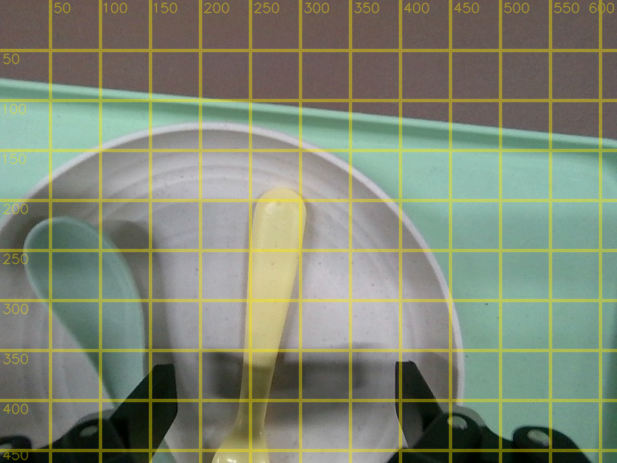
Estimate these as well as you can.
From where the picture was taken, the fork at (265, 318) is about sixteen centimetres away.
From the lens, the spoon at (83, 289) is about fifteen centimetres away.
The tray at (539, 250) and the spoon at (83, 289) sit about twenty centimetres from each other.
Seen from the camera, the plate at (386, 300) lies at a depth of seventeen centimetres.
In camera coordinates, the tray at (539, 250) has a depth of seventeen centimetres.
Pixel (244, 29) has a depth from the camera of seventeen centimetres.
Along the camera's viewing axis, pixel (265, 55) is seventeen centimetres out.
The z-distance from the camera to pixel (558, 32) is seventeen centimetres.
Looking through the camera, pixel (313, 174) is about fifteen centimetres away.
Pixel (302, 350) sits seventeen centimetres from the camera.
